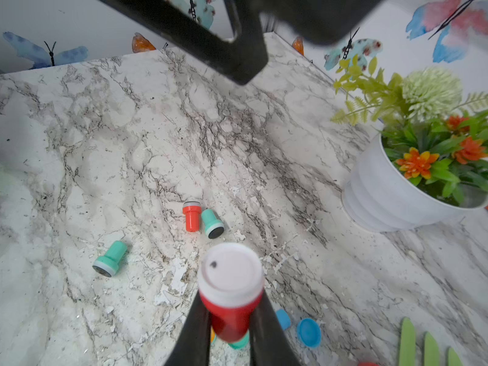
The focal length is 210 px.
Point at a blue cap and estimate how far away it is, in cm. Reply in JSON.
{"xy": [308, 328], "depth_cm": 23.8}
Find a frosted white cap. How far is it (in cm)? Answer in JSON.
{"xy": [231, 276], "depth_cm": 7.5}
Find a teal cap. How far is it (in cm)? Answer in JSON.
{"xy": [105, 264], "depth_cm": 22.7}
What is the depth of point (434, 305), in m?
0.272
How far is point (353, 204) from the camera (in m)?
0.312
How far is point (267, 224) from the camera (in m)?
0.303
